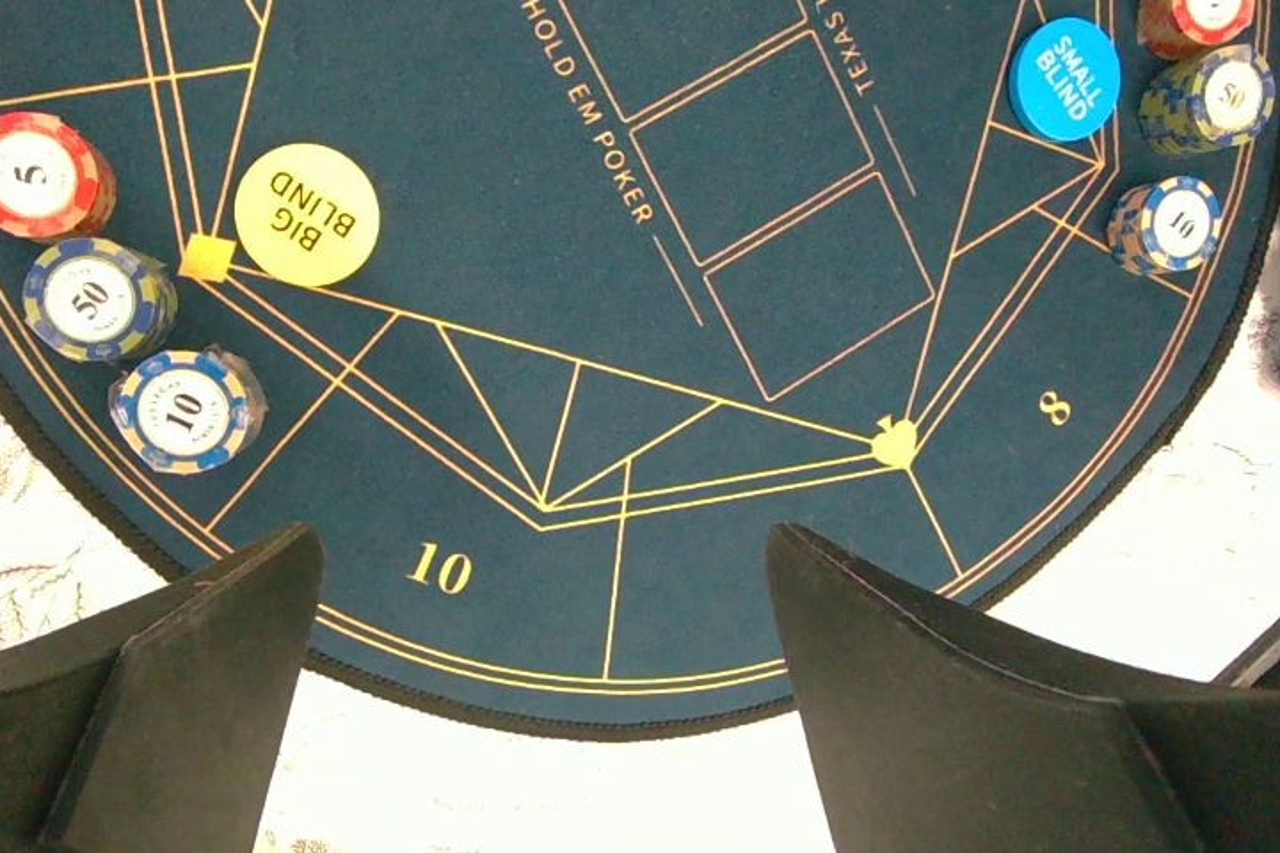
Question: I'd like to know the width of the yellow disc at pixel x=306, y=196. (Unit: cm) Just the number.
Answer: 5.1

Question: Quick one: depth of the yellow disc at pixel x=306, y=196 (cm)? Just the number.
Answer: 27.4

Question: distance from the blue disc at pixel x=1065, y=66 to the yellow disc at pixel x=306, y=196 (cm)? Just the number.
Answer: 31.7

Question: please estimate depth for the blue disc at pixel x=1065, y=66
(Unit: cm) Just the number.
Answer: 32.1

